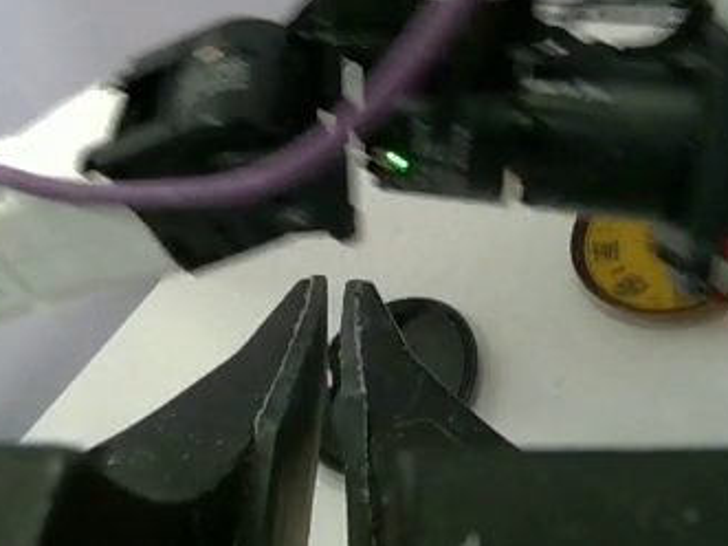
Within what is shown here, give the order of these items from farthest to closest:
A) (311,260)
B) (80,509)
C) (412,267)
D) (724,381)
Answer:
1. (311,260)
2. (412,267)
3. (724,381)
4. (80,509)

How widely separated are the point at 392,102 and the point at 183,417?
20.6 cm

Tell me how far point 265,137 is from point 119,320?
741 mm

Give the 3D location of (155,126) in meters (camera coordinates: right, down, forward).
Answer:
(-0.069, -0.048, 0.280)

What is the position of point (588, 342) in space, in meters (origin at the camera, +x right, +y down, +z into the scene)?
(0.155, 0.047, 0.602)

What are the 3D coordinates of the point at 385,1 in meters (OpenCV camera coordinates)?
(0.007, -0.083, 0.257)

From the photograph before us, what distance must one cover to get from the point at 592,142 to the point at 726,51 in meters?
0.049

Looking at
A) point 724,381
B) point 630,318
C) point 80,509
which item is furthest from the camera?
point 630,318

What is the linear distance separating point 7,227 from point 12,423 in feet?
2.306

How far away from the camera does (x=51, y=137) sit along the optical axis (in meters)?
0.306

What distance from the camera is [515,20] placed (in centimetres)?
26.4

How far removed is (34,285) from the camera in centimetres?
31.9

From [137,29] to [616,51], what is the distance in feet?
2.303

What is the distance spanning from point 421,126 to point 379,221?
52.1cm

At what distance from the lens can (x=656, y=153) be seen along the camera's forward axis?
27.2 cm

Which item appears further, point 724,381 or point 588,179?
point 724,381

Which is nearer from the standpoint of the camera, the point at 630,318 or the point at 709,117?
the point at 709,117

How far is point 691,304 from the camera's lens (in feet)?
1.859

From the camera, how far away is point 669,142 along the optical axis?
27.1 cm

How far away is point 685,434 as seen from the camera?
0.523 meters

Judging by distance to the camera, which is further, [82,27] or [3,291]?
[82,27]

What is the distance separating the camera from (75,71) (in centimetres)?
86.3

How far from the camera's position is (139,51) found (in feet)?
2.944
